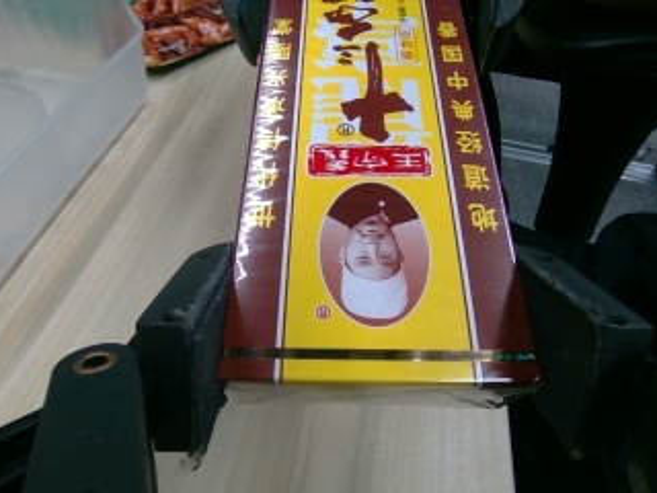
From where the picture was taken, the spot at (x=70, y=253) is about 8.6in away.
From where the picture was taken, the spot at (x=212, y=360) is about 3.0in away.
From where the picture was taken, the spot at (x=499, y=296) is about 3.4in away.
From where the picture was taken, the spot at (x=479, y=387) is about 3.1in away.
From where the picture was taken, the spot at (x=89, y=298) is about 8.0in away.
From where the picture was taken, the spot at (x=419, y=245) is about 3.6in away.
